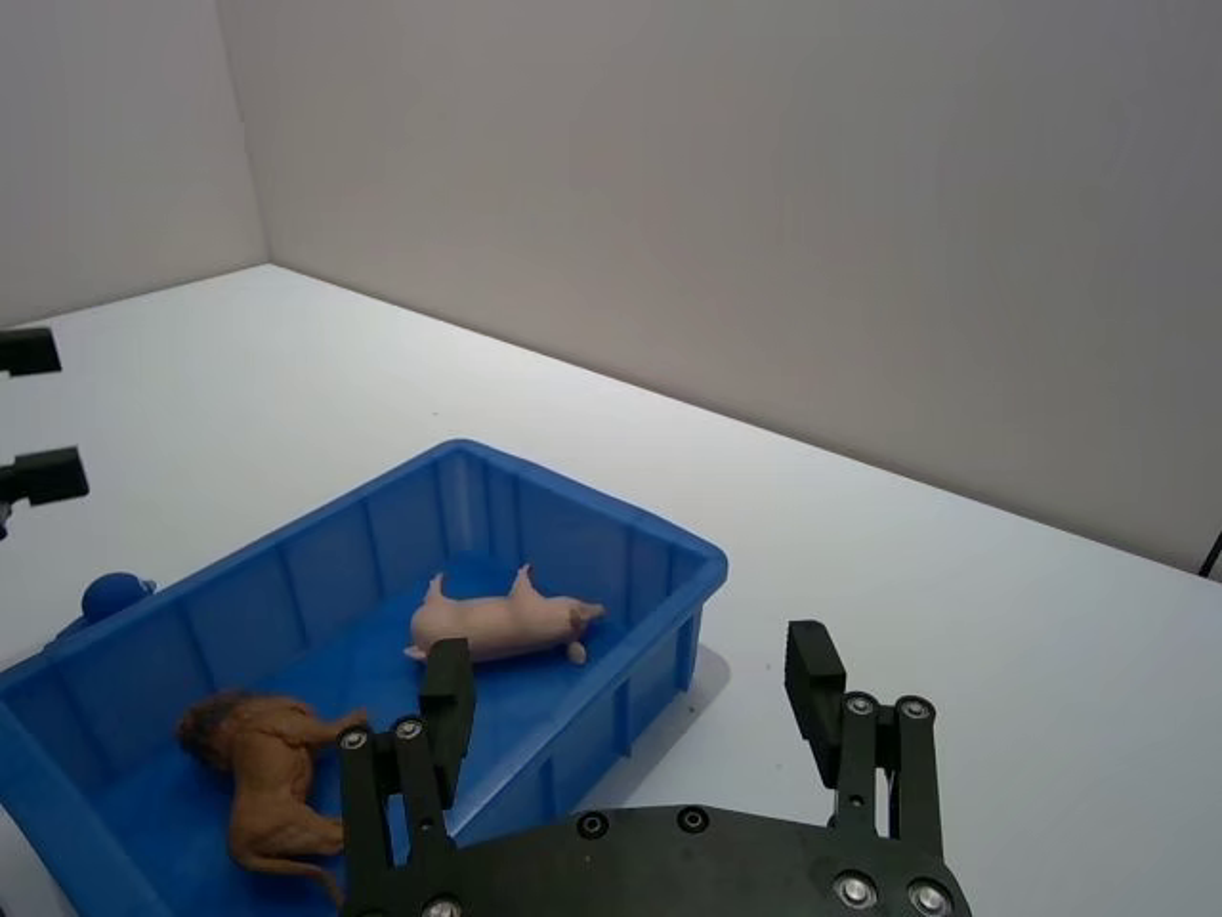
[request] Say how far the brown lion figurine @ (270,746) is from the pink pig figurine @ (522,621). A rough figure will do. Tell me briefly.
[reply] Best guess: 12 centimeters.
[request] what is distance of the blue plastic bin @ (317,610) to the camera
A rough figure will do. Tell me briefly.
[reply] It's about 37 centimeters away.
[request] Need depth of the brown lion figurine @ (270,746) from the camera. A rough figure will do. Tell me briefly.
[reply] Looks like 29 centimeters.
